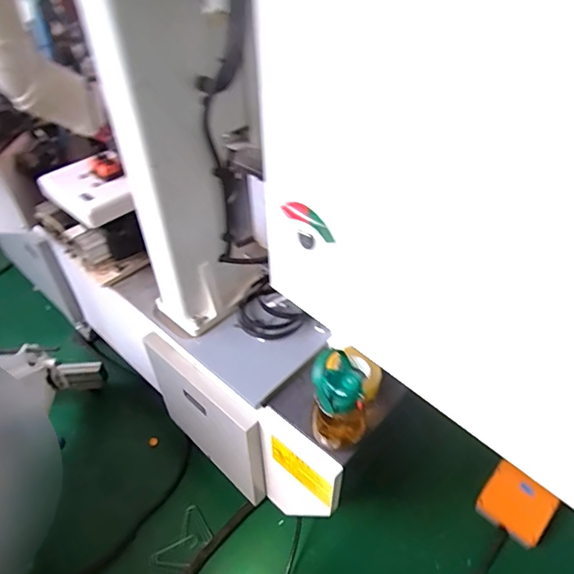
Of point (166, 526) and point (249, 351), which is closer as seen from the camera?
point (249, 351)

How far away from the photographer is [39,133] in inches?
58.50

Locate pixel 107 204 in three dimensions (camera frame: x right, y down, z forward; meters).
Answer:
(-0.489, -0.225, 1.249)

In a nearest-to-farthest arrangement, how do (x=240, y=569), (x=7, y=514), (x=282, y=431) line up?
(x=282, y=431) < (x=240, y=569) < (x=7, y=514)

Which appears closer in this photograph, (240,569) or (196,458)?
(240,569)

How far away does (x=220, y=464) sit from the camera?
1499 mm

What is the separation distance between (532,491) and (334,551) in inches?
25.46

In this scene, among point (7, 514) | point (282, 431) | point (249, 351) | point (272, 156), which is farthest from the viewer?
point (7, 514)

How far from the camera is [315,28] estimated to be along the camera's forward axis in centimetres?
41.5

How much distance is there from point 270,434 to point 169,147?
0.692 meters

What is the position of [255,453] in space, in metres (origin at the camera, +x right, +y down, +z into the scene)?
(-0.089, 0.472, 1.302)

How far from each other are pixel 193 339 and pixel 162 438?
24.46 inches

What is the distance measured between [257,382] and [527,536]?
38.49 inches

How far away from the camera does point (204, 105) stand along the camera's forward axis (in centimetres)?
92.2

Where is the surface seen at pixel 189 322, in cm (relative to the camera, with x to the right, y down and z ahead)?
(-25.9, 9.4, 122.2)

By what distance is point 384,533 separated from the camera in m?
1.455

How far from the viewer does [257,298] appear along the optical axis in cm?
130.9

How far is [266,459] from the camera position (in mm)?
1282

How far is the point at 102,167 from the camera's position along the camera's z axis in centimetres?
132.4

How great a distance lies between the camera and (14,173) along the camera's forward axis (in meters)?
1.427

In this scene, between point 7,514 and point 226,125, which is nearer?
point 226,125

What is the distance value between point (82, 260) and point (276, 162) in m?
1.062

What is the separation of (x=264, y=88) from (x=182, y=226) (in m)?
0.806
